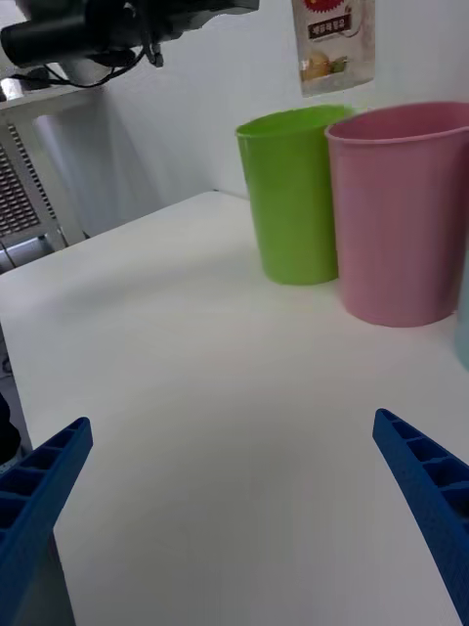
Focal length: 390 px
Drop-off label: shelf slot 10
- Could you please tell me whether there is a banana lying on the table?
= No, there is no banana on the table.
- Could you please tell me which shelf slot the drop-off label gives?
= Shelf slot 10
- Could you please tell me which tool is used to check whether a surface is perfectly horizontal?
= A spirit level
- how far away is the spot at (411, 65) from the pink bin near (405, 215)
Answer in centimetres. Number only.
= 24.7
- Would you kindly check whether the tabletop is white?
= Yes, the tabletop is white.
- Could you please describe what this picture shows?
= Colorful bins, including a green one and a pink one, stand on a white table near a wall, with blue gripper fingers at the lower edges of the view.
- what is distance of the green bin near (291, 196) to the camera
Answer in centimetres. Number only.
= 48.9
